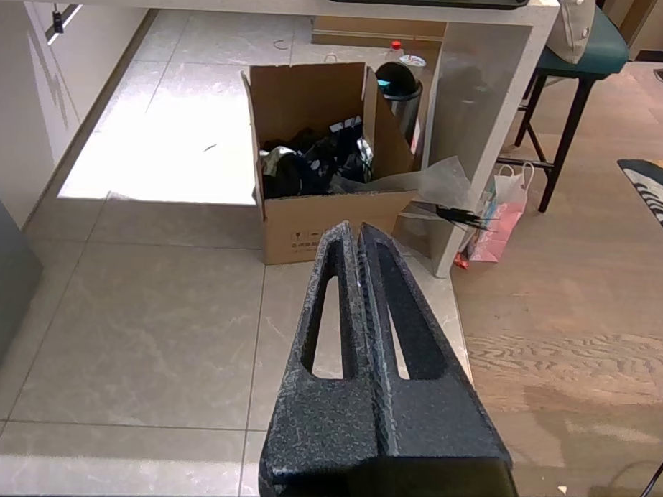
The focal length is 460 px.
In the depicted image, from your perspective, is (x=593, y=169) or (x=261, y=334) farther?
(x=593, y=169)

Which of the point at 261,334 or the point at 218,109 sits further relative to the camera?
the point at 218,109

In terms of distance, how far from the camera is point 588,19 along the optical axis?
1.182m

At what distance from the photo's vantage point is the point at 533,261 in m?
1.562

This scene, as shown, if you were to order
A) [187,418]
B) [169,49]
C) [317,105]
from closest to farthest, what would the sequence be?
[187,418] → [317,105] → [169,49]

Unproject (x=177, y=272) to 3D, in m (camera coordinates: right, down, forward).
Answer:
(-0.483, 0.073, 1.430)

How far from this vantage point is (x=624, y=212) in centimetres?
173.5

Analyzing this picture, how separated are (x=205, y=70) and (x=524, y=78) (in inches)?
64.28

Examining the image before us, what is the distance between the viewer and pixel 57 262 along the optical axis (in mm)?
1419

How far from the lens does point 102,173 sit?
5.504 ft

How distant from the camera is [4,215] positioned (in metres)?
1.179

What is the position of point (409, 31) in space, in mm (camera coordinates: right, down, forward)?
(397, -1118, 2403)

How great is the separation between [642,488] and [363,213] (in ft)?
3.160

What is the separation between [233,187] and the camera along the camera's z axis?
1.679m

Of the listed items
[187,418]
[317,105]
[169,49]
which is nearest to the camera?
[187,418]

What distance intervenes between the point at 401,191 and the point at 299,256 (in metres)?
0.408

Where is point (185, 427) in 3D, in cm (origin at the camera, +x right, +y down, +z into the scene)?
(-36.6, 44.6, 113.9)

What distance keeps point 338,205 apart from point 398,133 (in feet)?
0.965

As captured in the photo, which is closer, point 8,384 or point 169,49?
point 8,384

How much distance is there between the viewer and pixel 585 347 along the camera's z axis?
4.486ft

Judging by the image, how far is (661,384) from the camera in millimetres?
1315

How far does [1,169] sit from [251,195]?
29.79 inches

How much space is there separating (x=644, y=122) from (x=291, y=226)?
1.783 meters
